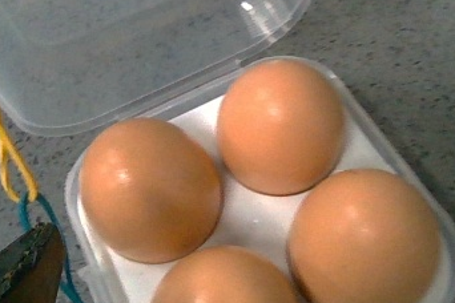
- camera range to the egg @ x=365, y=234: 13.3 centimeters.
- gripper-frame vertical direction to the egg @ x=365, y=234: Down.
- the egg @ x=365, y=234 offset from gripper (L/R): Right by 2.7 centimeters.
